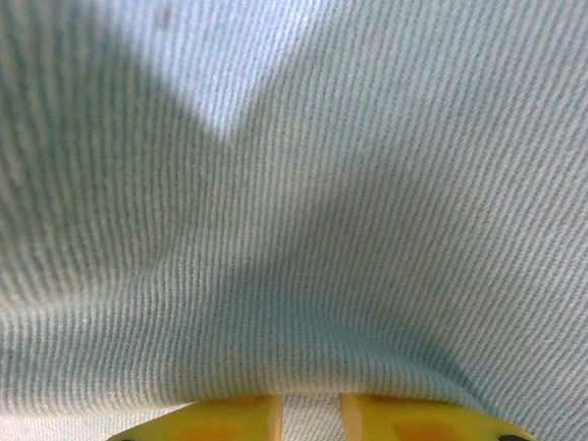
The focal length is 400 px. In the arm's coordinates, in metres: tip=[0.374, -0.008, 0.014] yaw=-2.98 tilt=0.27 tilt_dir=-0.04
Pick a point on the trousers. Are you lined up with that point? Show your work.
Trousers: at (339, 204)
Spot straight below the gripper: (316, 395)
Offset right in the picture ≈ 0.005 m
Offset up in the picture ≈ 0.047 m
Picture right, in the arm's axes = (cos(yaw), sin(yaw)) = (cos(-2.98), sin(-2.98)) = (-0.987, -0.161)
Picture up, in the arm's axes = (-sin(yaw), cos(yaw)) = (0.161, -0.987)
Move = offset right × picture right + offset up × picture up = 0.005 × (-0.987, -0.161) + 0.047 × (0.161, -0.987) = (0.003, -0.047) m
Target = tip + move = (0.374, -0.008) + (0.003, -0.047) = (0.377, -0.055) m
Distance to move = √(0.003² + (-0.047)²) = 0.047 m
Lined up (within 0.02 m)? 0.047 ≥ 0.02, so no
